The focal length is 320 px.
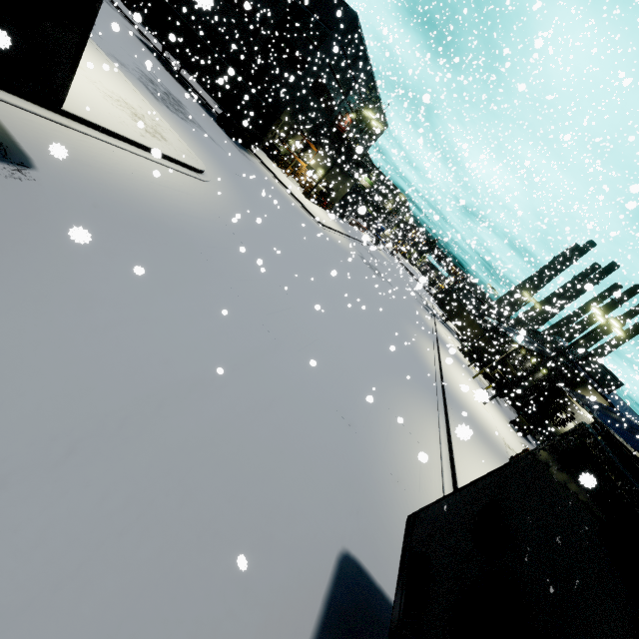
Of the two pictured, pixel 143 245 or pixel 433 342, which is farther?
pixel 433 342

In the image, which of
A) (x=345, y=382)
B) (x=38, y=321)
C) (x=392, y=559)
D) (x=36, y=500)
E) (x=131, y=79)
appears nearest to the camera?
(x=36, y=500)

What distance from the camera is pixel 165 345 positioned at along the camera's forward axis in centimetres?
570

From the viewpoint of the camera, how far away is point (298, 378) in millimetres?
8156

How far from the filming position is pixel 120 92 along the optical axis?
13180 mm

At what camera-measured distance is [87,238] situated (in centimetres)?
288

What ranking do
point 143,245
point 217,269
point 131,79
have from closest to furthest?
point 143,245 < point 217,269 < point 131,79

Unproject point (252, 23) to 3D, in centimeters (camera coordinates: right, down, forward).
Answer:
(-692, -3040, 3281)

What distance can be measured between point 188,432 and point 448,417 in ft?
42.7

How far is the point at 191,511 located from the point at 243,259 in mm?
8358

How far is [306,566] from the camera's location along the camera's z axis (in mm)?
4703

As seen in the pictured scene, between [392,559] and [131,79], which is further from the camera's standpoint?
[131,79]

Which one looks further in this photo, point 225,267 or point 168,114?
point 168,114

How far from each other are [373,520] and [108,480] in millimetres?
5038

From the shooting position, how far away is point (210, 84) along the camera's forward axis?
1067 inches

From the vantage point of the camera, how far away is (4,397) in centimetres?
350

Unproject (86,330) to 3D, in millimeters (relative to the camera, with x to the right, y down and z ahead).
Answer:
(-3495, 172, 4789)

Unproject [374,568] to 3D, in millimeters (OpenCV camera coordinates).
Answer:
(975, 4383, 5621)

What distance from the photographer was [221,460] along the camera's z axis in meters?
4.89

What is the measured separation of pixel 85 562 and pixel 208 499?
1470mm

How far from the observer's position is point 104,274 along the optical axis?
586cm

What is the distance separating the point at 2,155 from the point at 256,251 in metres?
7.34

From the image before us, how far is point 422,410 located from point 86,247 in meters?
12.8
